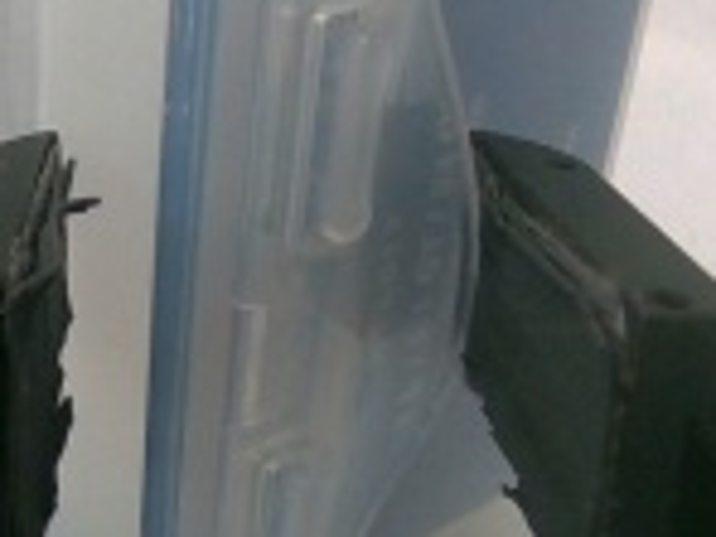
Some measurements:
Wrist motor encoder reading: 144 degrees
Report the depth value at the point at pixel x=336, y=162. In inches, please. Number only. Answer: 3.5
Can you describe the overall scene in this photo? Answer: A clear, molded plastic package with blue areas stands upright in the middle of a blurry close-up. A dark gripper finger with ragged edges is on either side of it, and the background is pale.
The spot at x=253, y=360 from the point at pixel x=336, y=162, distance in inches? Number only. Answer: 0.7
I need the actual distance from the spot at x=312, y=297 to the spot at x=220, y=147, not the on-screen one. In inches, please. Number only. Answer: 0.7
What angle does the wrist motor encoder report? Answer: The wrist motor encoder reports 144 degrees.
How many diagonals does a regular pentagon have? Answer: A regular pentagon has five diagonals.
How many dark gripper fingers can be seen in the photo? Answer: Two dark gripper fingers can be seen.
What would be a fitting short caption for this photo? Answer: Clear plastic packaging between gripper jaws
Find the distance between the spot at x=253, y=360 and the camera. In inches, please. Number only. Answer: 3.6
